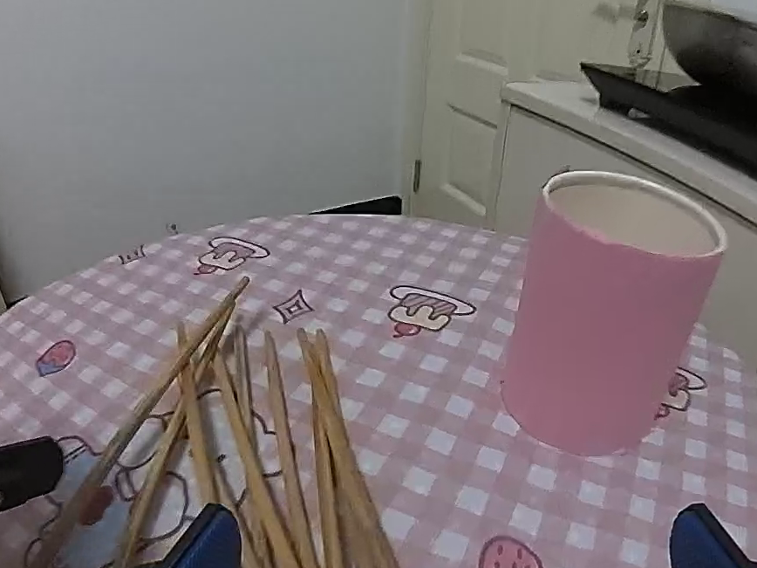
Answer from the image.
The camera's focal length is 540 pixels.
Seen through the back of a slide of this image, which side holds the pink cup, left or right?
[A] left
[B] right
A
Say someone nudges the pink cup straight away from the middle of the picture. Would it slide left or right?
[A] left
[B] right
B
